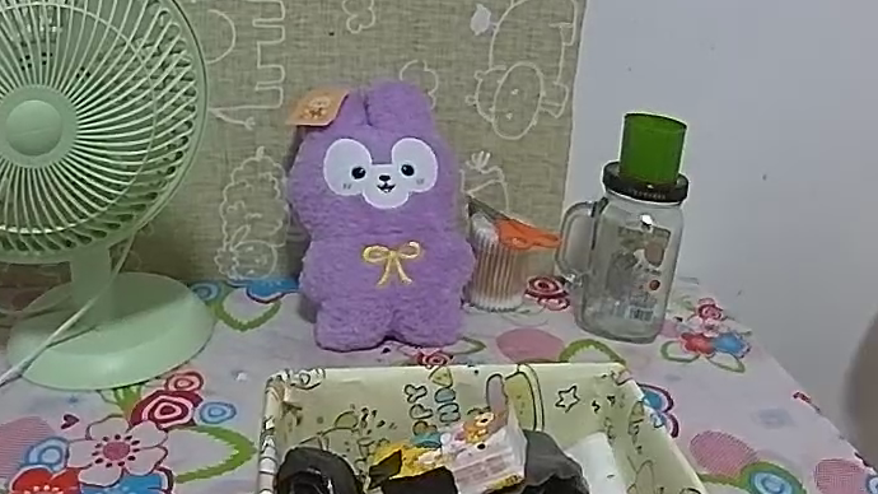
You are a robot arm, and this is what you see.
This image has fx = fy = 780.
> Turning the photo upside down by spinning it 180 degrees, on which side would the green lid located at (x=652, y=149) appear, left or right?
Left
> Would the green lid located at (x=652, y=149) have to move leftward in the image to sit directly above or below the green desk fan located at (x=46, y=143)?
Yes
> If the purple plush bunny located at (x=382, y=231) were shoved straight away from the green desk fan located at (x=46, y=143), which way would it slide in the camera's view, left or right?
Right
